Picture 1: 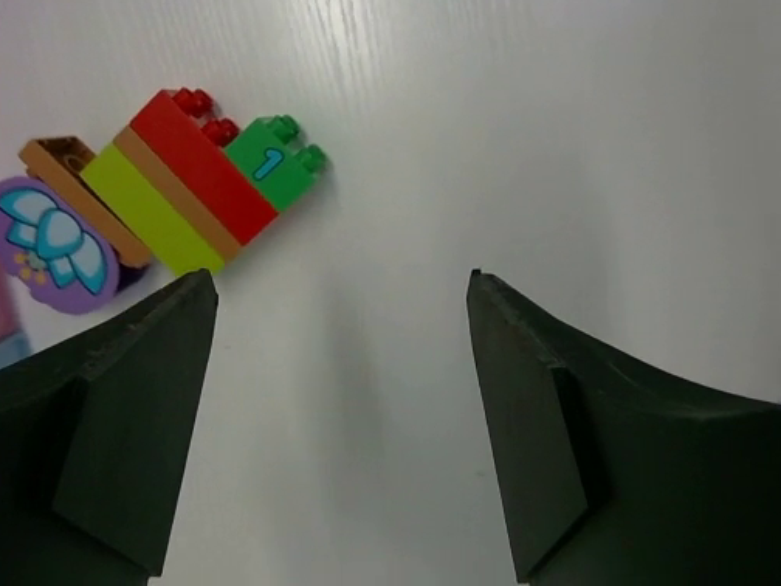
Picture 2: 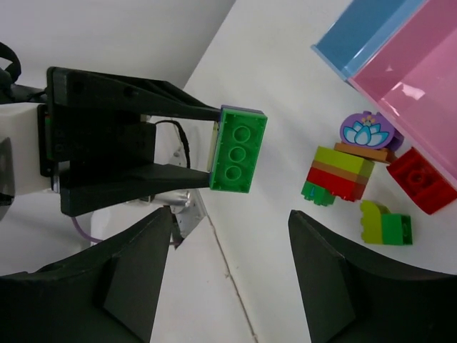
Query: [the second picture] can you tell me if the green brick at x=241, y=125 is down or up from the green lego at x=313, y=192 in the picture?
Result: up
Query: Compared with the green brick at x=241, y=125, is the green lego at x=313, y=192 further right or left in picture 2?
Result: right
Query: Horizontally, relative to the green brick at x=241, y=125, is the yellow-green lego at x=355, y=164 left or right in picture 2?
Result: right
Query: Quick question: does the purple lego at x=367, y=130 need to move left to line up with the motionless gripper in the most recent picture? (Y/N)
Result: Y
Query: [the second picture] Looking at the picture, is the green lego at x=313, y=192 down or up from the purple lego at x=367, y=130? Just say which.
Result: down
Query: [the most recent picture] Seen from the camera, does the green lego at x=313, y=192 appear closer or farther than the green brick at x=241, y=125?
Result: farther
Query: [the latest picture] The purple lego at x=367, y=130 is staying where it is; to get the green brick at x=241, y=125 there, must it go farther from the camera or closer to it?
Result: farther
